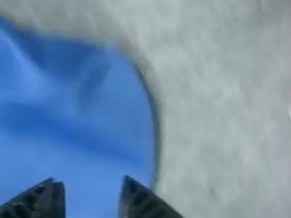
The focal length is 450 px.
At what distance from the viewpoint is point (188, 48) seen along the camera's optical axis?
0.666 ft

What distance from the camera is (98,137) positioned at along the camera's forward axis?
21.2 centimetres

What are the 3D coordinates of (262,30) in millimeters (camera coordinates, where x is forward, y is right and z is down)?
(202, 49, -33)

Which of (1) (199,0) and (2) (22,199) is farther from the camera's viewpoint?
(1) (199,0)

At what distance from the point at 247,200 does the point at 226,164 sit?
2.2cm

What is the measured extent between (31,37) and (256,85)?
10.2 cm

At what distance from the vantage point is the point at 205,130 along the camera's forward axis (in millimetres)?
214

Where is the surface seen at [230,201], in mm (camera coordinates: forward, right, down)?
(225, 41, 45)

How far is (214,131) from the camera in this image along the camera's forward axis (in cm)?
21.4

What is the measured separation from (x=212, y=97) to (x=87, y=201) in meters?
0.080

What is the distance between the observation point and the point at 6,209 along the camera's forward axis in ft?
0.367

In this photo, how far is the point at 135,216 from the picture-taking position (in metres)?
0.116

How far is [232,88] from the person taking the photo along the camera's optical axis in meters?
0.209

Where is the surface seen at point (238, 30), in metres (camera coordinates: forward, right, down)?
(0.201, 0.039, -0.033)

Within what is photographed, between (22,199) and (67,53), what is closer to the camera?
(22,199)

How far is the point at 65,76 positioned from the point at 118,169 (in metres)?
0.052

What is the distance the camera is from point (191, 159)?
0.715 ft

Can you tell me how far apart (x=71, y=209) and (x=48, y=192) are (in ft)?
0.340

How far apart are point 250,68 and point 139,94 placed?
50mm

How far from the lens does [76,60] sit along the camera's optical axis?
201 mm

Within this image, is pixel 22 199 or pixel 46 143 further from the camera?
pixel 46 143
